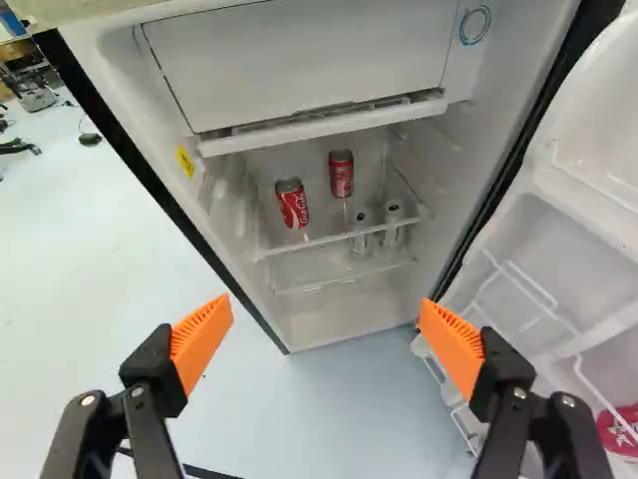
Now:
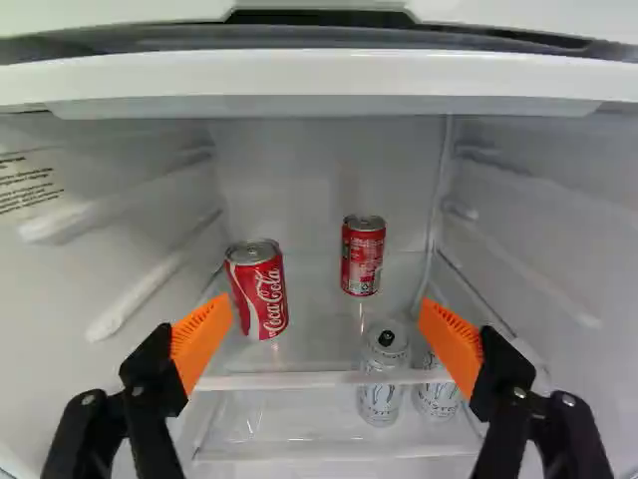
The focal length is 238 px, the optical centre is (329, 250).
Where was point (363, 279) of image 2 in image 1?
[344, 188]
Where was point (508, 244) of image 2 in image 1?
[418, 156]
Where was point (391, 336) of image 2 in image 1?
[362, 215]
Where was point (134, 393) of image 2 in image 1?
on the gripper
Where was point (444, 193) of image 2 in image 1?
hidden
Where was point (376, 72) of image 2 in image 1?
[343, 127]
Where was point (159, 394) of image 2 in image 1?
on the gripper
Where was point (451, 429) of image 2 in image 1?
[397, 256]
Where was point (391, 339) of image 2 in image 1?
[362, 217]
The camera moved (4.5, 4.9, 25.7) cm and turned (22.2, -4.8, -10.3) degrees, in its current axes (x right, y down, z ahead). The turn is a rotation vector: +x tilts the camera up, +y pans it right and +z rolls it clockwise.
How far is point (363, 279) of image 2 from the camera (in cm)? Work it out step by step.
Match in image 1: (344, 188)
Lens distortion: small
Corrected for the turn = (344, 188) rotated by (-22.2, 4.8, 10.3) degrees = (366, 287)
Parallax in y = 287 − 279 = 8 px, too small to triangulate
Depth ≈ 31.8 cm
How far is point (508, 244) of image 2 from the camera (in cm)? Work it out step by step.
Match in image 1: (418, 156)
Lens distortion: small
Corrected for the turn = (418, 156) rotated by (-22.2, 4.8, 10.3) degrees = (442, 269)
Parallax in x = 442 − 508 = -66 px
Pixels from centre = 442 − 329 = 113 px
Depth = (focal length × move right − pixels from centre × move ahead) ÷ parallax = (238 × 4.5 − 113 × 25.7) ÷ (-66) = (1071 − 2904.1) ÷ (-66) = -1833.1 ÷ (-66) = 27.8 cm
